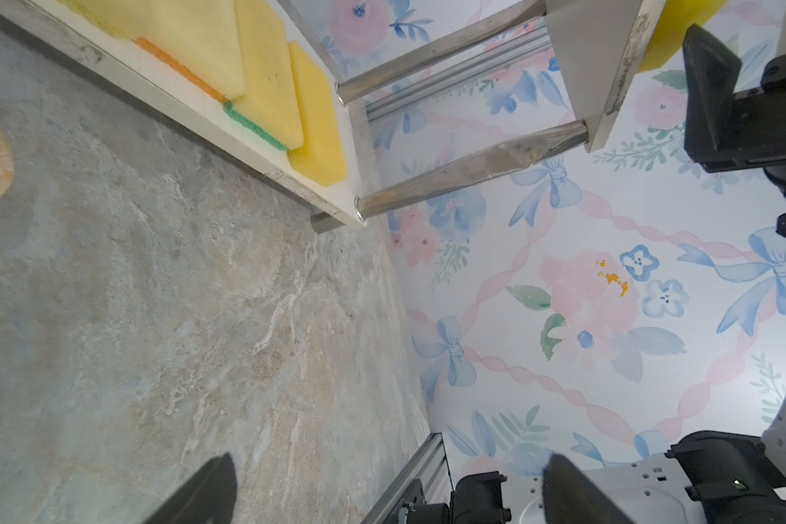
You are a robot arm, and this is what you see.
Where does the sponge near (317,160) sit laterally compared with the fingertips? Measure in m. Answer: left: 0.059
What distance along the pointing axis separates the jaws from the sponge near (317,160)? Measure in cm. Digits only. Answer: 27.7
